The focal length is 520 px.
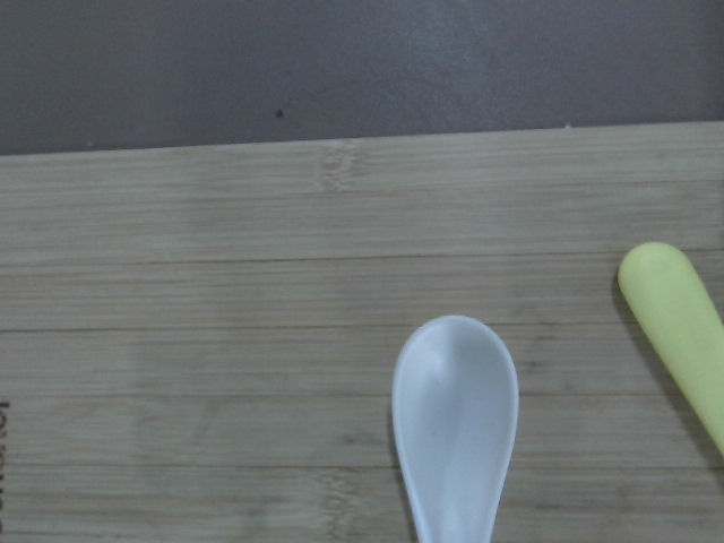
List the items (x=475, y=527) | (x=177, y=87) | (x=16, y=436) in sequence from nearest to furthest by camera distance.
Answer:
(x=475, y=527) → (x=16, y=436) → (x=177, y=87)

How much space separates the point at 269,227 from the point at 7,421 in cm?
11.3

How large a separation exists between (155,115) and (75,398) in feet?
0.354

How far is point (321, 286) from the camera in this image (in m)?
0.176

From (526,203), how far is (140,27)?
0.163 m

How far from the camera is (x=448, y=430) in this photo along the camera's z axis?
0.162m

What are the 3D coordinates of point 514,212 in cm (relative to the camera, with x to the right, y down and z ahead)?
(5.0, -1.9, 17.3)

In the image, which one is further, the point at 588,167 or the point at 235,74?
the point at 235,74

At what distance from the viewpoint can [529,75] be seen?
0.626 feet

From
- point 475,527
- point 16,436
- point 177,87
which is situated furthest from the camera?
point 177,87

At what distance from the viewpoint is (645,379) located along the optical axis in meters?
0.164

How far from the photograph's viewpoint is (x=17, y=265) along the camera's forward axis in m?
0.185

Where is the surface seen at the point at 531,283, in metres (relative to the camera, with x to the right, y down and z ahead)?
(0.055, 0.004, 0.170)

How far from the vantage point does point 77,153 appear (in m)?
0.188

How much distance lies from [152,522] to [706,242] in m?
0.202

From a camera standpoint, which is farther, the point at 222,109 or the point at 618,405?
the point at 222,109

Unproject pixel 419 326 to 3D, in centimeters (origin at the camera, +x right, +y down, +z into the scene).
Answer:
(1.8, 1.9, 17.2)

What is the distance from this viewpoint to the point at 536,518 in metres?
0.163

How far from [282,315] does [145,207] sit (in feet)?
0.203

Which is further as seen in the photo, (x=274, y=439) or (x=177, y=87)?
(x=177, y=87)

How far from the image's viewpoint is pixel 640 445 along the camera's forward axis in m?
0.162

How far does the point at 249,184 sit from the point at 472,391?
3.99 inches

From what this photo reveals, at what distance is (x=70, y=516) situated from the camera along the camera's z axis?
0.573ft
